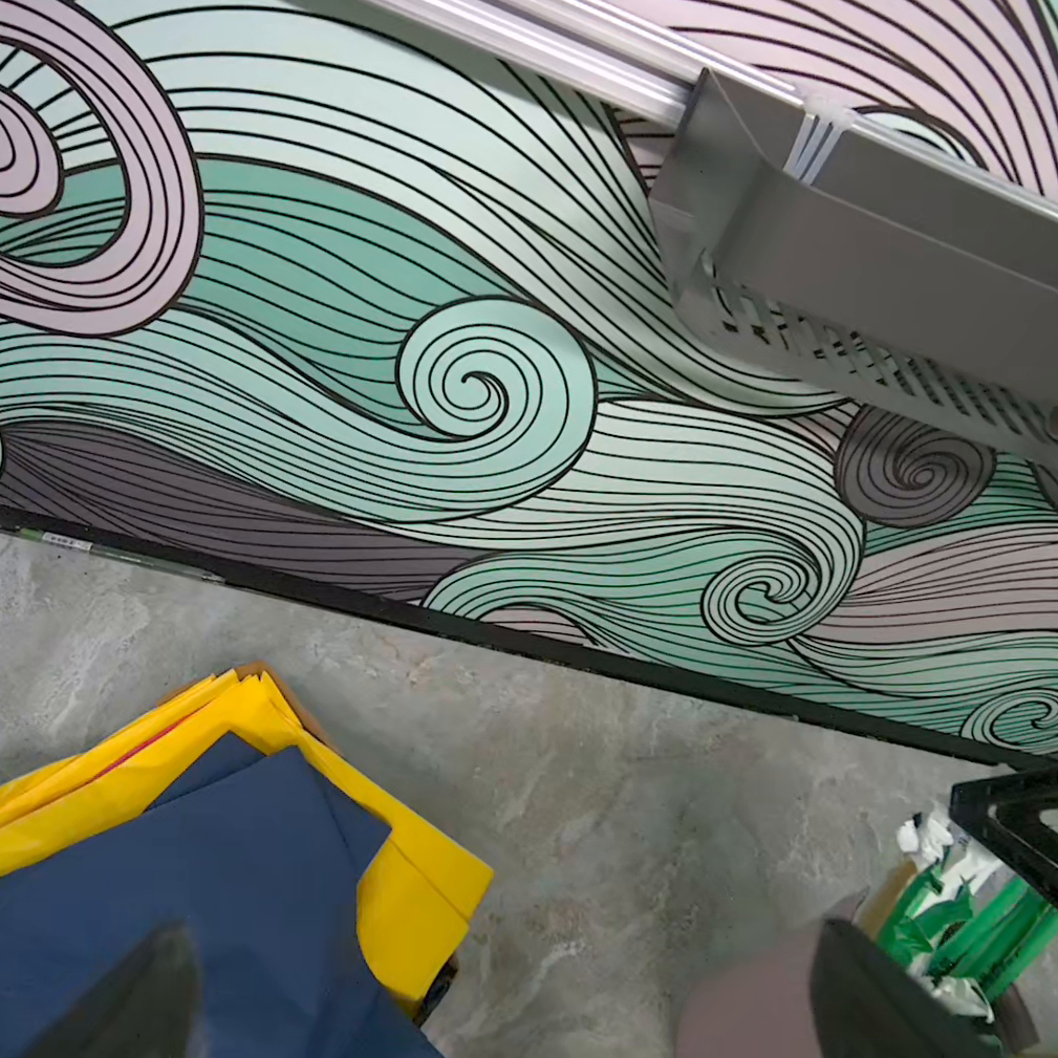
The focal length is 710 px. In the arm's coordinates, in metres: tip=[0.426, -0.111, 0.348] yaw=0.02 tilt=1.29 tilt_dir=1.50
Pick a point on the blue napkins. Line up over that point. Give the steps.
Blue napkins: pixel (15, 968)
Spot straight below the gripper: below the picture
Offset right in the picture ~ -0.133 m
Offset up in the picture ~ 0.073 m
Picture right, in the arm's axes = (cos(yaw), sin(yaw)) = (cos(0.02), sin(0.02)) = (1.000, 0.020)
Picture up, in the arm's axes = (-sin(yaw), cos(yaw)) = (-0.020, 1.000)
Move = offset right * picture right + offset up * picture up = -0.133 * (1.000, 0.020) + 0.073 * (-0.020, 1.000) = (-0.134, 0.070) m
Goal = tip + move = (0.426, -0.111) + (-0.134, 0.070) = (0.292, -0.041) m
Distance to move = sqrt((-0.134)**2 + 0.070**2) = 0.151 m
Lined up before the move (within 0.02 m)? 0.151 >= 0.02, so no
